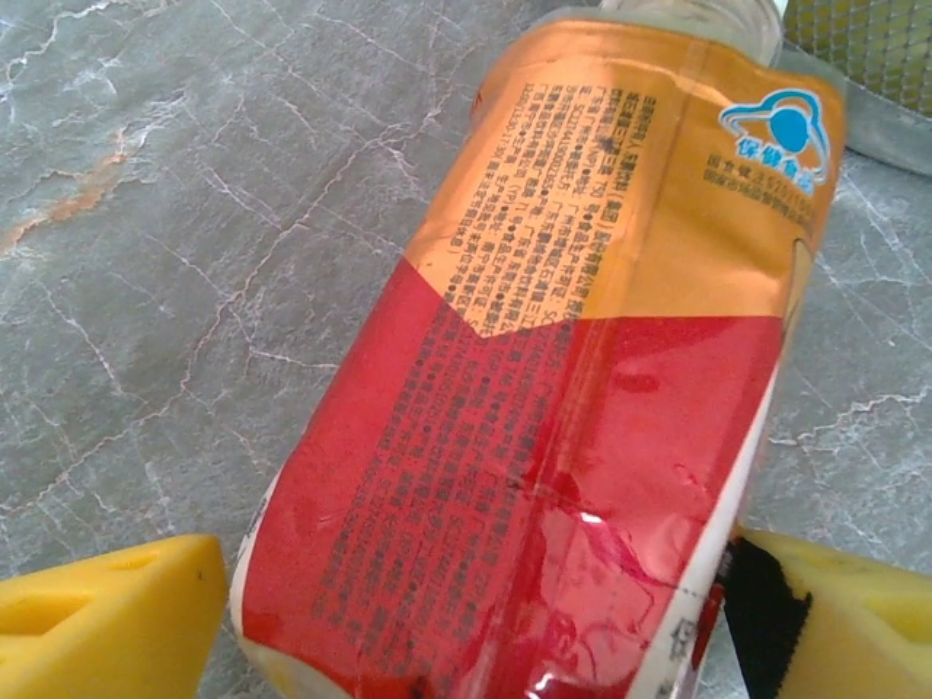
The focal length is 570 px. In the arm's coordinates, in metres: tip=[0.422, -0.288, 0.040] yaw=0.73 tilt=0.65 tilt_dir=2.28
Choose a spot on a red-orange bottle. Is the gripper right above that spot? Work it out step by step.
Red-orange bottle: at (583, 409)
Going straight down, the gripper lands at: (466, 562)
Error right in the picture ~ 0.012 m
Error up in the picture ~ 0.021 m
Picture right, in the arm's axes = (cos(yaw), sin(yaw)) = (cos(0.73), sin(0.73)) = (0.745, 0.667)
Picture up, in the arm's axes = (-sin(yaw), cos(yaw)) = (-0.667, 0.745)
Move = error right * picture right + error up * picture up = 0.012 * (0.745, 0.667) + 0.021 * (-0.667, 0.745) = (-0.005, 0.024) m
Goal = tip + move = (0.422, -0.288) + (-0.005, 0.024) = (0.417, -0.264) m
Length of the move = sqrt((-0.005)**2 + 0.024**2) = 0.025 m
Lined up (within 0.02 m)? 0.025 >= 0.02, so no
